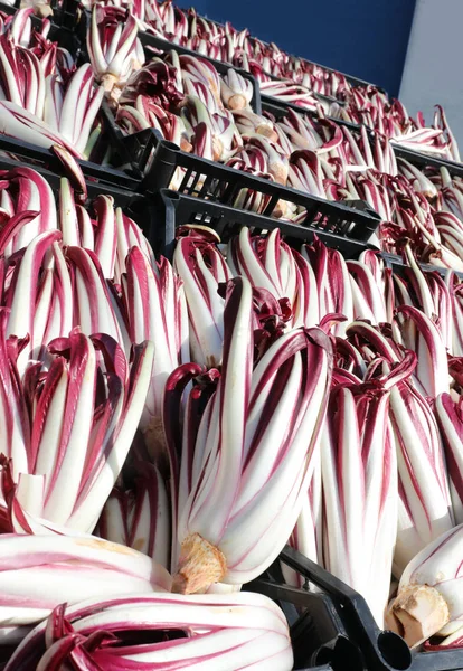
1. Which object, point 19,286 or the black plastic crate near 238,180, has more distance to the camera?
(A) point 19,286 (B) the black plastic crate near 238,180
(B)
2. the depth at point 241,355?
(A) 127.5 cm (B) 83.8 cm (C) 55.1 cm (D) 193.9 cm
(B)
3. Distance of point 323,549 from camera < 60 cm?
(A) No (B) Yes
(A)
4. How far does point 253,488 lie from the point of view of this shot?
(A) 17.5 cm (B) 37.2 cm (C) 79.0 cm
(C)
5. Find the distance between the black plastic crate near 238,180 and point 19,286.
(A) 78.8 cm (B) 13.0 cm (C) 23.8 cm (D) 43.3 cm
(D)
